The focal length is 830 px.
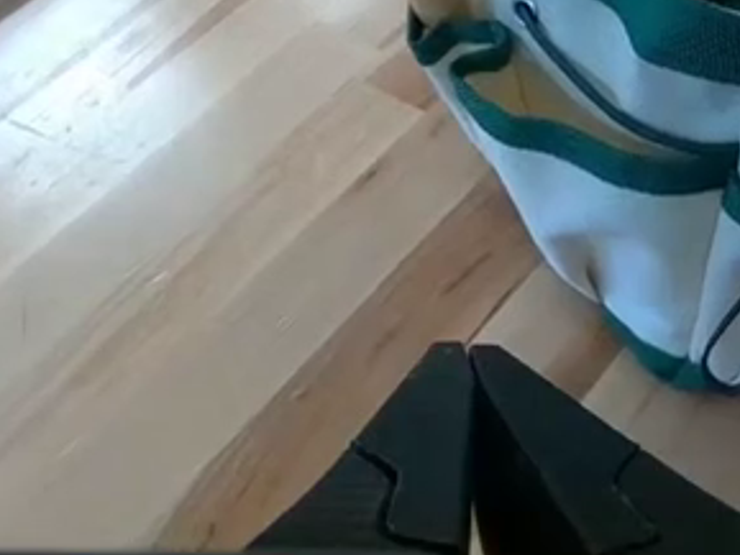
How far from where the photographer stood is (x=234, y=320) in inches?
12.91

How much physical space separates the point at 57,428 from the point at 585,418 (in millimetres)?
274

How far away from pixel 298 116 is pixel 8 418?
0.179 meters

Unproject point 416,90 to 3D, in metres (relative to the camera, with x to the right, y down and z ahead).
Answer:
(0.022, -0.087, 0.383)

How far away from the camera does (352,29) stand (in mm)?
416

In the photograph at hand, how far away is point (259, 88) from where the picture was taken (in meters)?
0.401

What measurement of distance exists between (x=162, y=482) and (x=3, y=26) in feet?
0.987

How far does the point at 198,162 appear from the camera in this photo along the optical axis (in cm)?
37.9

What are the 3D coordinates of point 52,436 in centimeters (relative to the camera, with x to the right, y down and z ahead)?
(-11.8, 5.9, 31.2)

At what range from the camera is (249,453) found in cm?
29.6

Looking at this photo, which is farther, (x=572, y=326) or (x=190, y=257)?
(x=190, y=257)

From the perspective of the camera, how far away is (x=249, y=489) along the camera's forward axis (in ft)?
0.946

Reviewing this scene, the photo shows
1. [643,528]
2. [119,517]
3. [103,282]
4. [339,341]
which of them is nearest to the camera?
[643,528]

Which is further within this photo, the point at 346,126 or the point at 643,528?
the point at 346,126

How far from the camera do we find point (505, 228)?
0.332 m

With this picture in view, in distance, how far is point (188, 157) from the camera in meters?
0.382

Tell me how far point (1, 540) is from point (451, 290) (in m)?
0.184

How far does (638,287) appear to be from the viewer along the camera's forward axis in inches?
9.99

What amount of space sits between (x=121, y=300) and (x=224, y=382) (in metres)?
0.063

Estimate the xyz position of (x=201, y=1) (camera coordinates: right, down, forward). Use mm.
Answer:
(-92, -151, 448)

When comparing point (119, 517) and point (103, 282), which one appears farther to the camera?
point (103, 282)

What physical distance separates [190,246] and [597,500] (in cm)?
30.3

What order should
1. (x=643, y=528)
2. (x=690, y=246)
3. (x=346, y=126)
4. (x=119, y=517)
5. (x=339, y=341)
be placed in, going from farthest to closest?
1. (x=346, y=126)
2. (x=339, y=341)
3. (x=119, y=517)
4. (x=690, y=246)
5. (x=643, y=528)
